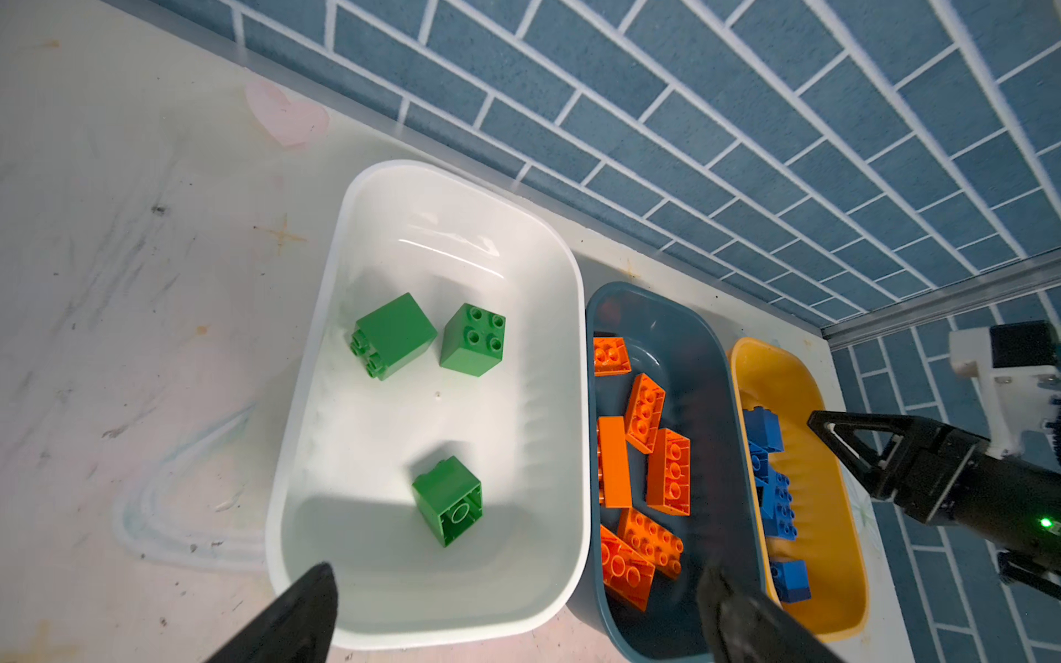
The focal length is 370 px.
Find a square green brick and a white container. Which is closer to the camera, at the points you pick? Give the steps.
Square green brick: at (473, 337), depth ~ 24.6 cm
White container: at (432, 238), depth ~ 28.3 cm
Depths: 24.6 < 28.3
Closer to the camera: square green brick
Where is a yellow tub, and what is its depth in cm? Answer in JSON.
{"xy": [771, 376], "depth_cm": 42.1}
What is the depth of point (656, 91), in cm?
31.0
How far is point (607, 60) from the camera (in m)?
0.29
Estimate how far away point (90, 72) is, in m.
0.22
